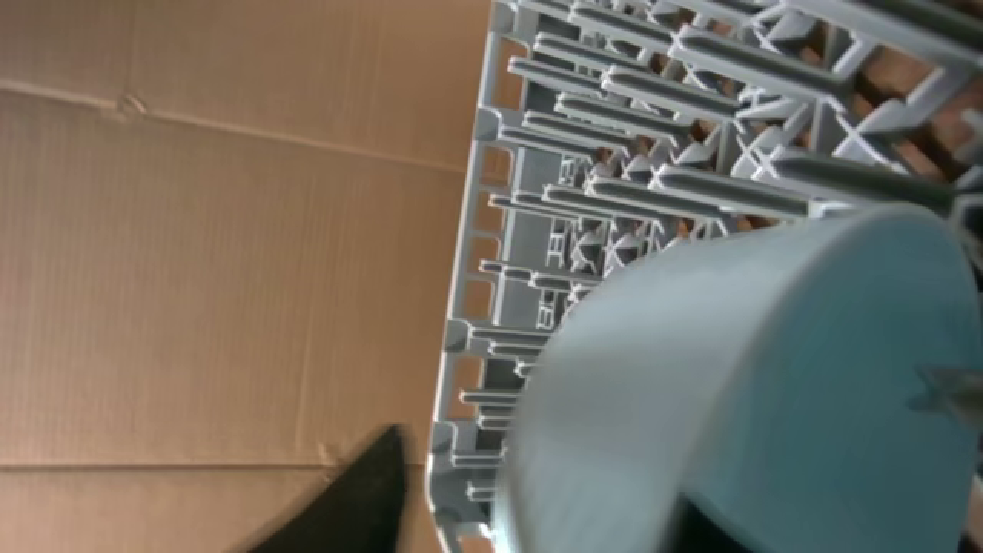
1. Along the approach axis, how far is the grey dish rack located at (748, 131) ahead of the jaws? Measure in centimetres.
approximately 18.8 cm
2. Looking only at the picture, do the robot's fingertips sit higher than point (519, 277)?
nope
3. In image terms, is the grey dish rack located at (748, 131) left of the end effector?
nope
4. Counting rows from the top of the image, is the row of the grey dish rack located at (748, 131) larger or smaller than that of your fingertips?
smaller
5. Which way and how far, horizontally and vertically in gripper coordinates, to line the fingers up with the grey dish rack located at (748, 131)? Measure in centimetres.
right 12.9 cm, up 2.8 cm
